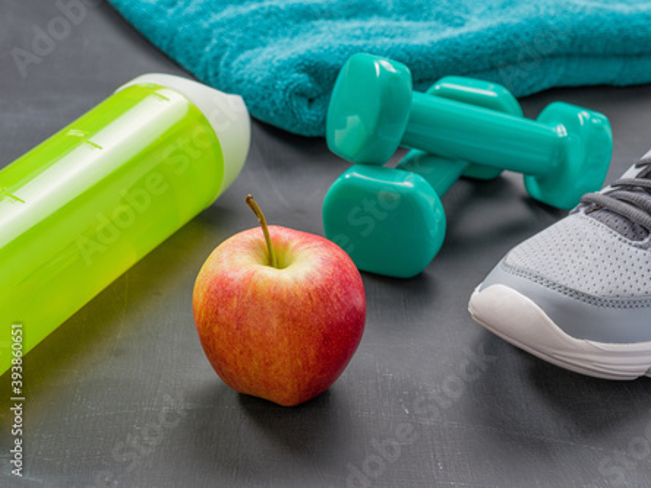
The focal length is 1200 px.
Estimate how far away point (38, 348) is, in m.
0.567
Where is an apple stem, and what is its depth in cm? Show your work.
Location: (264, 228)
Opposite edges: (249, 195), (277, 266)
Span in the image = sqrt((277 - 249)^2 + (266 - 195)^2) = 76 px
Physical span: about 3.3 cm
Depth = focal length * physical span / span in the image = 1200 * 3.3 / 76 = 52.1 cm
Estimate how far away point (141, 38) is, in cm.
83.0
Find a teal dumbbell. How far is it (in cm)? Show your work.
Location: (467, 130)
Opposite edges: (332, 101), (607, 165)
Span in the image = sqrt((607 - 332)^2 + (165 - 101)^2) = 282 px
Physical span: about 15.1 cm
Depth = focal length * physical span / span in the image = 1200 * 15.1 / 282 = 64.3 cm
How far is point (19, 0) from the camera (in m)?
0.840
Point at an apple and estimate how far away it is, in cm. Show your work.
Location: (278, 311)
Opposite edges: (246, 197), (305, 401)
Span in the image = sqrt((305 - 246)^2 + (401 - 197)^2) = 212 px
Physical span: about 9.1 cm
Depth = focal length * physical span / span in the image = 1200 * 9.1 / 212 = 51.5 cm
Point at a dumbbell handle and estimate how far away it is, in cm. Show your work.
Location: (482, 136)
Opposite edges: (410, 119), (561, 155)
Span in the image = sqrt((561 - 410)^2 + (155 - 119)^2) = 155 px
Physical span: about 8.3 cm
Depth = focal length * physical span / span in the image = 1200 * 8.3 / 155 = 64.3 cm
